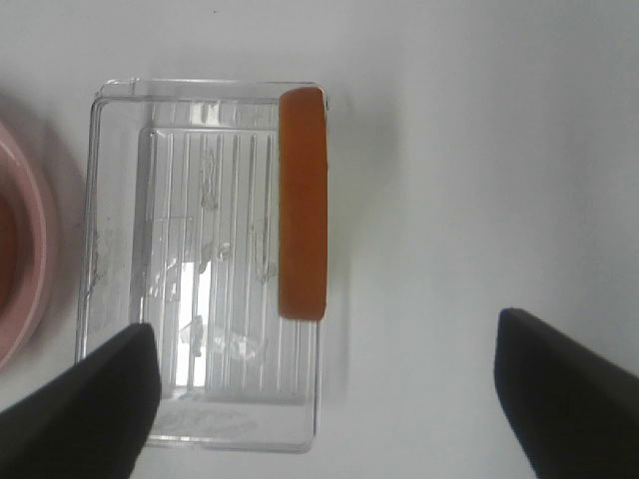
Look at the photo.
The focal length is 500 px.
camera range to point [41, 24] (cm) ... 34.3
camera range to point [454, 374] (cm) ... 31.9
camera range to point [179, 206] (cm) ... 33.2
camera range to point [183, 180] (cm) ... 33.3
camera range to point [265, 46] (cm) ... 33.6
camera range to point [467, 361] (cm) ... 31.9
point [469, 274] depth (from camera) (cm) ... 32.2
